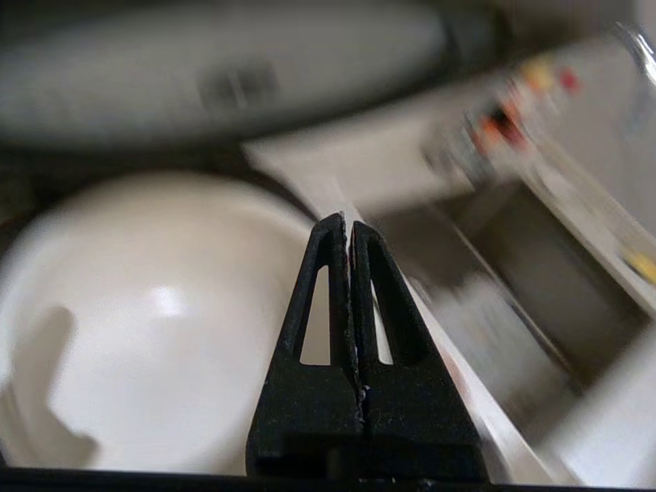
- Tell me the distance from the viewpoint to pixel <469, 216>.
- Roughly 1.075 m.
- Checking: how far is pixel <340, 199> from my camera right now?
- 0.704 m, roughly.
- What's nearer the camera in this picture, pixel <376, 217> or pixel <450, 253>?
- Looks like pixel <376, 217>.
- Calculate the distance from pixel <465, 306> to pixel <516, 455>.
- Roughly 0.470 m in a straight line.
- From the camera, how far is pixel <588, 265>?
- About 0.917 m from the camera.
